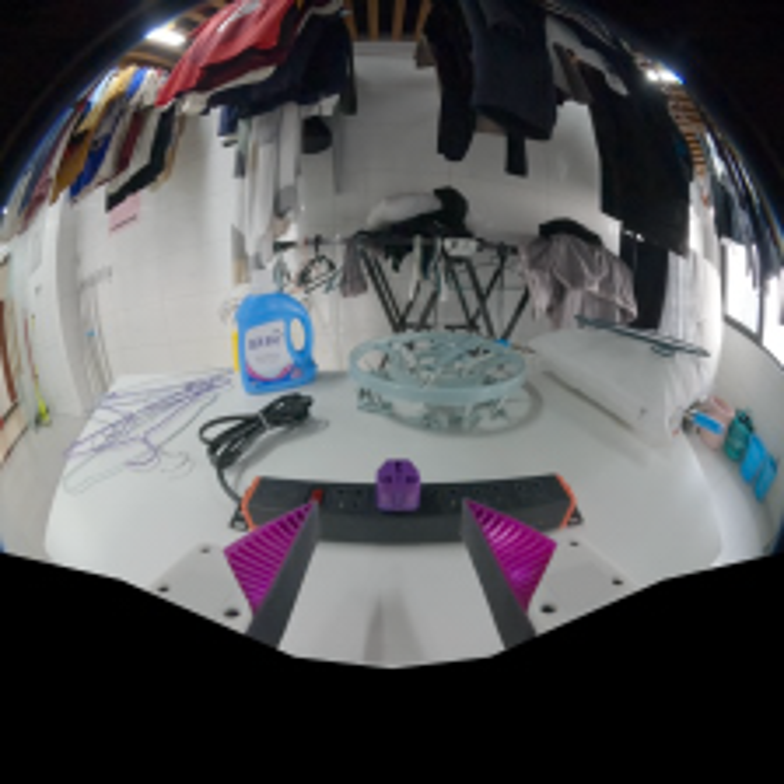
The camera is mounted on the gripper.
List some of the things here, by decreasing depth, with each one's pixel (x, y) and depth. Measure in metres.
1. black folding drying rack: [404, 316], 1.564 m
2. gray shirt: [568, 278], 0.960 m
3. blue detergent bottle: [267, 362], 0.543 m
4. black coiled power cord: [288, 411], 0.440 m
5. black power strip: [348, 512], 0.256 m

